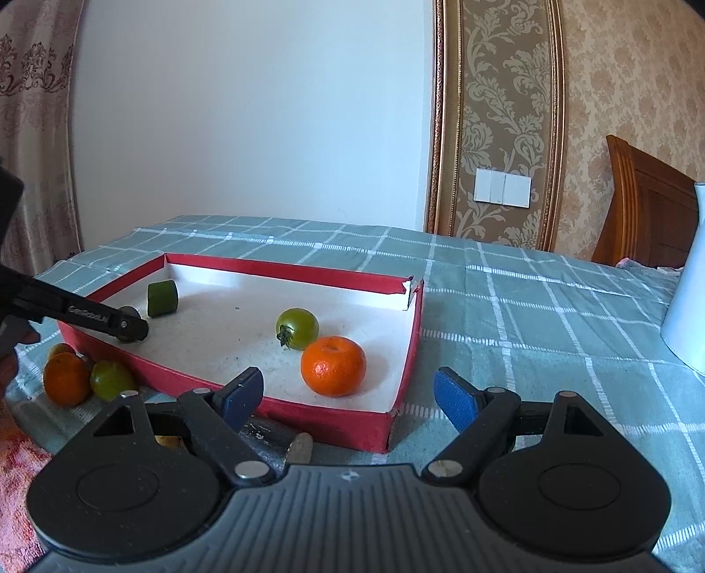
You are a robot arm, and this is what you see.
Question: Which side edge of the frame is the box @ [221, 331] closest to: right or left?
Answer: left

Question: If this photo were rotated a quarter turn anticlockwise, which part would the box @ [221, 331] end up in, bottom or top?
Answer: bottom

